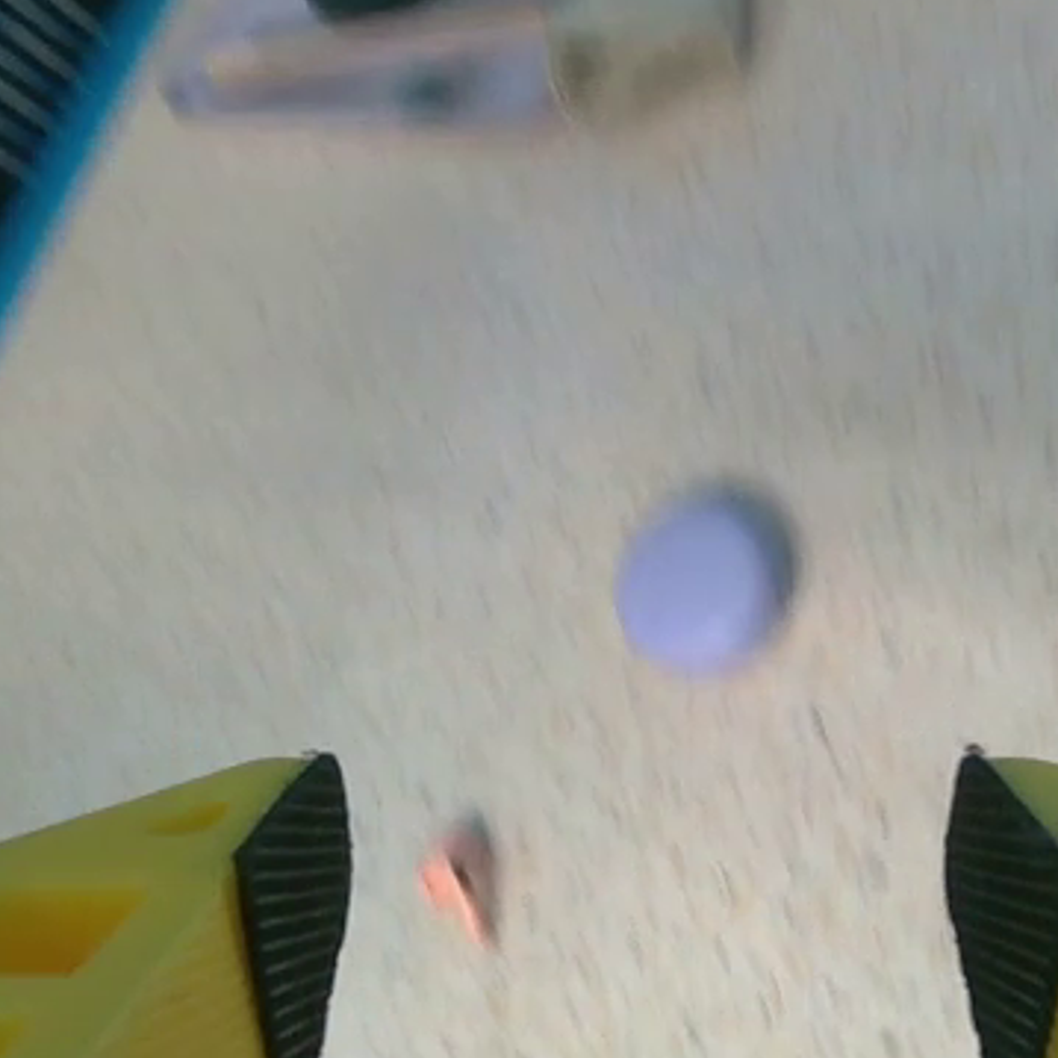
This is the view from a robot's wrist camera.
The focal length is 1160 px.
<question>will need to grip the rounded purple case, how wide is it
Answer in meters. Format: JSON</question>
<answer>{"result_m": 0.056}</answer>
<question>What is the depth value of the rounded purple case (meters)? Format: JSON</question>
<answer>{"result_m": 0.314}</answer>
